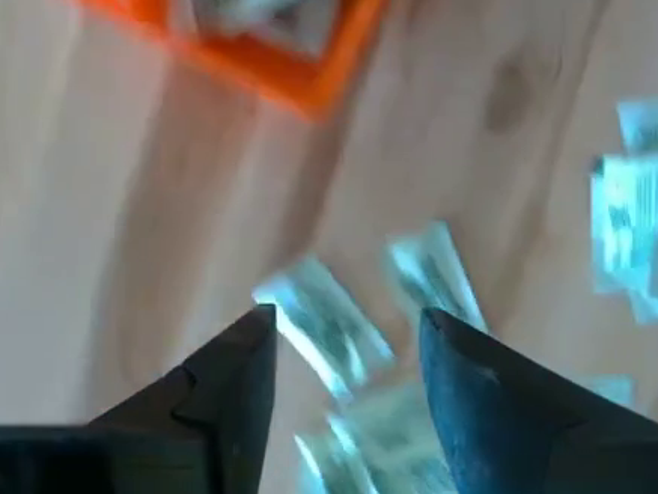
[request] Report the depth value at the point at (62,139). Roughly is fine.
[reply] About 22 cm.
[request] What is the true 3D distance from the point at (277,283) to the point at (345,97)? Roughly is fine.
[reply] About 9 cm.
[request] Estimate the distance between the camera and the point at (277,283). Roughly is fine.
[reply] About 23 cm.
